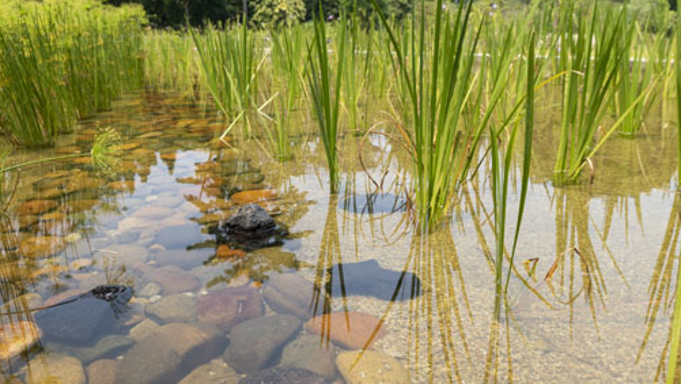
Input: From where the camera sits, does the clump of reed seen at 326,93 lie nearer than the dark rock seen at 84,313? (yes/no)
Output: no
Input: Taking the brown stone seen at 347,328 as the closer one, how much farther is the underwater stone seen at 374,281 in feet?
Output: 0.7 feet
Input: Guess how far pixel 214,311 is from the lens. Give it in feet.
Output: 5.2 feet
